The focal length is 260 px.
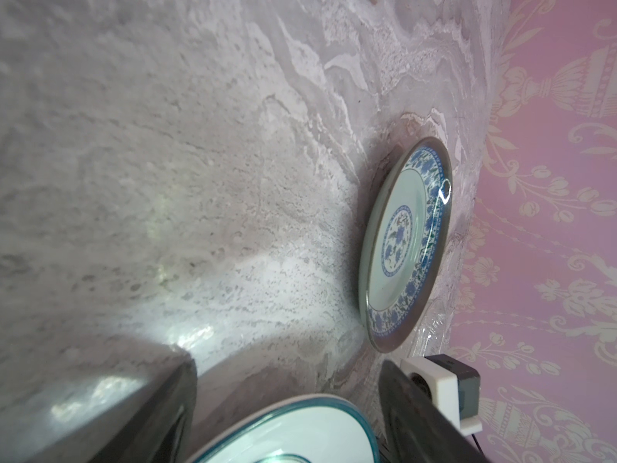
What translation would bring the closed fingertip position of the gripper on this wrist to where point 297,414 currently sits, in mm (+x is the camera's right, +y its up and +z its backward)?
(4, -26, -21)

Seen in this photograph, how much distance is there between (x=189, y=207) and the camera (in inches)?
3.25

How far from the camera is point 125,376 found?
77 millimetres

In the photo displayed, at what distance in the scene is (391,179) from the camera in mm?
156

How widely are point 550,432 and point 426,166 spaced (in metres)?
0.584

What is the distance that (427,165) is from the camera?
0.214 meters

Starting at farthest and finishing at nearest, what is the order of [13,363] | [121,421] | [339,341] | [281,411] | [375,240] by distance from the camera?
[339,341]
[375,240]
[281,411]
[121,421]
[13,363]

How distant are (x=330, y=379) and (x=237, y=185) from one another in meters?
0.146

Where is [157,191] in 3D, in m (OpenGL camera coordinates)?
(-0.045, 0.011, -0.074)

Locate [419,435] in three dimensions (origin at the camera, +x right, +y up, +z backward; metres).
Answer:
(0.028, -0.049, -0.070)

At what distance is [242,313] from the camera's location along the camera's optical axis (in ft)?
0.358

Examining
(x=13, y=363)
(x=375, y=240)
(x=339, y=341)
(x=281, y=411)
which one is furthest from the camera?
(x=339, y=341)

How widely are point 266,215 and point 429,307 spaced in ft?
1.014

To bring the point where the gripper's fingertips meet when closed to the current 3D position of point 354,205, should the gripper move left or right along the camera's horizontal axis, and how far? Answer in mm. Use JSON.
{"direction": "right", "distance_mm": 36}

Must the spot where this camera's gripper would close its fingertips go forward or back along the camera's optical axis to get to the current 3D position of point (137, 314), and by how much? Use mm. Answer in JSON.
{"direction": "back", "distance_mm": 18}

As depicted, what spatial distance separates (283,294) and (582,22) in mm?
515

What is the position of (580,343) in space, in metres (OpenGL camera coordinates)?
(0.423, -0.163, -0.447)

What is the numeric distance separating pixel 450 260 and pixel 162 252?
1.291 feet

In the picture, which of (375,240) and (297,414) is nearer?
(297,414)

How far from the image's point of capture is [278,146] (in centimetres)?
10.6

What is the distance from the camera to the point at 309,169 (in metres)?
0.124

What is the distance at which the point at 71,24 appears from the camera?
5.3cm

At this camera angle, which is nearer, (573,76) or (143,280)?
(143,280)

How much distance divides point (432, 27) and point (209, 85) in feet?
0.626

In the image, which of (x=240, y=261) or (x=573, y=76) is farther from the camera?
(x=573, y=76)

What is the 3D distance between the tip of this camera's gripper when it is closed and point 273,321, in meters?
0.033

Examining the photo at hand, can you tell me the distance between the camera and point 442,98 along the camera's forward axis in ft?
0.780
